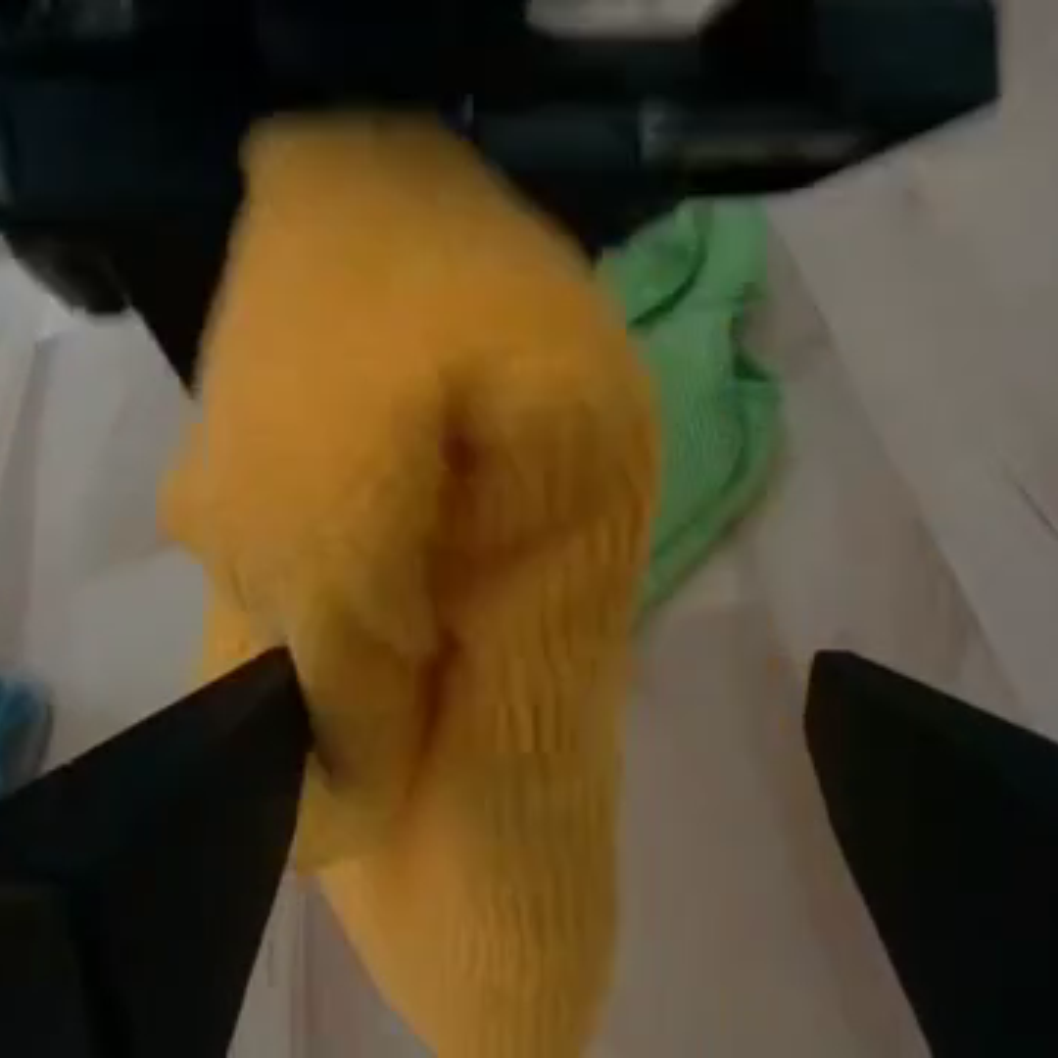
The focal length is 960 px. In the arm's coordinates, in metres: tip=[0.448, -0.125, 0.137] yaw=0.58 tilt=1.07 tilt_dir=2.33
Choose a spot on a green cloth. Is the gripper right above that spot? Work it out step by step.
Green cloth: at (683, 274)
Going straight down, the gripper lands at: (580, 704)
Gap right in the image ≈ 0.022 m
Gap up in the image ≈ 0.203 m
Image right, in the arm's axes = (cos(yaw), sin(yaw)) = (cos(0.58), sin(0.58)) = (0.836, 0.548)
Image up, in the arm's axes = (-sin(yaw), cos(yaw)) = (-0.548, 0.836)
Move = gap right × image right + gap up × image up = 0.022 × (0.836, 0.548) + 0.203 × (-0.548, 0.836) = (-0.093, 0.182) m
Target = tip + move = (0.448, -0.125) + (-0.093, 0.182) = (0.355, 0.057) m
Length of the move = √((-0.093)² + 0.182²) = 0.204 m
Lined up (within 0.02 m)? 0.204 ≥ 0.02, so no
